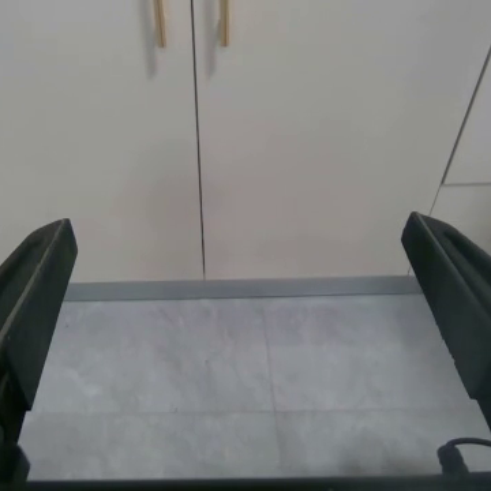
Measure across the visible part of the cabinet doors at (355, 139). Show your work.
Actual size ≈ 39.7 cm
Edge pixels: (199, 139), (457, 139)
Size in the image = 457 − 199 = 258 px
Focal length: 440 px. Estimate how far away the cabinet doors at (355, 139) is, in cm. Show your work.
Depth = focal length × actual size / size in the image = 440 × 39.7 / 258 = 67.7 cm
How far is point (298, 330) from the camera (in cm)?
91.3
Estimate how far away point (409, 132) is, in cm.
66.6
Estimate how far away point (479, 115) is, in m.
0.648
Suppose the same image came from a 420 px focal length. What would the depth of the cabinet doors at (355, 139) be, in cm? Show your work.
Depth = focal length × actual size / size in the image = 420 × 39.7 / 258 = 64.6 cm
